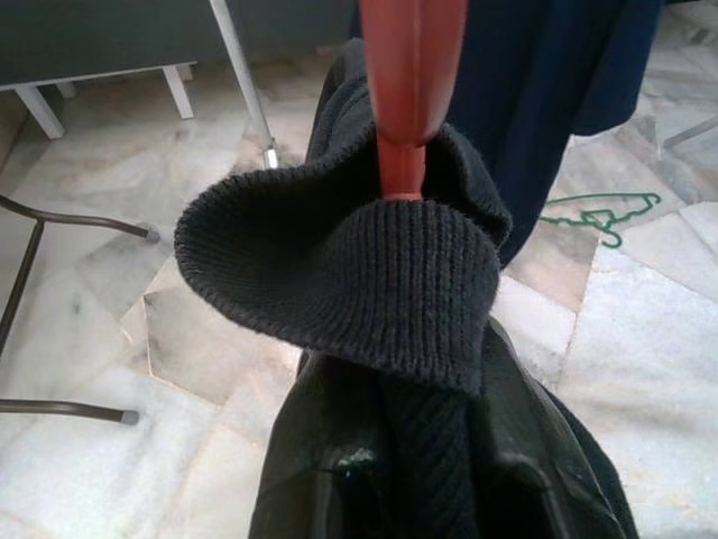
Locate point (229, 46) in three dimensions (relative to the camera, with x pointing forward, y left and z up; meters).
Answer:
(0.632, 0.186, 0.311)

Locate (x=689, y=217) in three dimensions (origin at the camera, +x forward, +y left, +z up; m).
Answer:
(1.133, -0.822, 0.130)

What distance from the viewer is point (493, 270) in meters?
0.065

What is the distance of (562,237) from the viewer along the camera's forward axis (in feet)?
3.620

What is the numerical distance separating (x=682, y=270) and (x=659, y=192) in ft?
0.854

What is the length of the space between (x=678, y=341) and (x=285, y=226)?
108.9 cm

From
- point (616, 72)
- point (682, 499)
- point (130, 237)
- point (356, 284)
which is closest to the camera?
point (356, 284)

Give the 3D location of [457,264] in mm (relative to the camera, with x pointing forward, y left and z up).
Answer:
(61, -13, 1)

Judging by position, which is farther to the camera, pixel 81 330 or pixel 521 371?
pixel 81 330

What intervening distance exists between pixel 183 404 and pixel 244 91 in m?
0.578

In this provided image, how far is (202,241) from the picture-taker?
0.219ft

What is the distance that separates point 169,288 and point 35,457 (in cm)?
39.7

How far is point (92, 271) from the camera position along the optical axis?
1.073 meters

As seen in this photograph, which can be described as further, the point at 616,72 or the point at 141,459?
the point at 141,459

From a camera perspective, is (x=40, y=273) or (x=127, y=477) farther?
(x=40, y=273)

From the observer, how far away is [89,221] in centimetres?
102.1

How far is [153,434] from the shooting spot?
32.65 inches

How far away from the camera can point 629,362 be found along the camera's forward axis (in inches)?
35.52

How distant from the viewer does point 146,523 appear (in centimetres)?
74.4

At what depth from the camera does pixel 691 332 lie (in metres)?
0.937

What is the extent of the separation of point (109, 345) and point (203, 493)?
1.258 ft

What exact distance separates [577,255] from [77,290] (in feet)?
3.819

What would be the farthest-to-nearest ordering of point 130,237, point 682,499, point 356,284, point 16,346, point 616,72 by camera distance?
point 130,237
point 16,346
point 682,499
point 616,72
point 356,284
